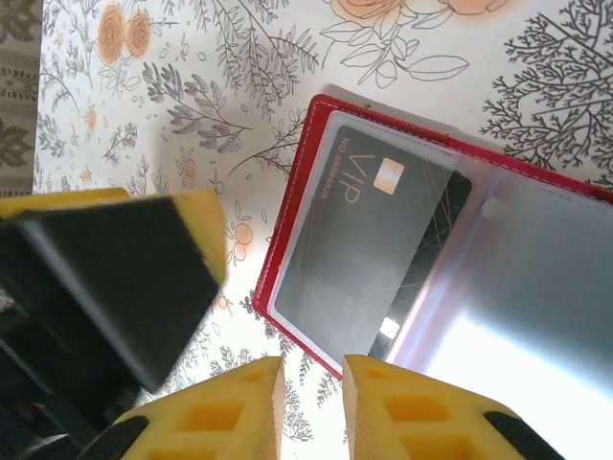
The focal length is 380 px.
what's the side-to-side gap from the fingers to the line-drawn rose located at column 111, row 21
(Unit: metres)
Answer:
left: 0.142 m
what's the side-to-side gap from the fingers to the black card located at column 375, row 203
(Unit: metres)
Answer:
right: 0.025 m
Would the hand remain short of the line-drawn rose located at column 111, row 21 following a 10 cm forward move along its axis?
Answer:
yes
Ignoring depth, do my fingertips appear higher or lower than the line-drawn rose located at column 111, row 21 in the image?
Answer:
lower
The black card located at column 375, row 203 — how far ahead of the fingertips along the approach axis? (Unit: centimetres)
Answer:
6.6 cm
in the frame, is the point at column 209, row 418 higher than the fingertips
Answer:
no
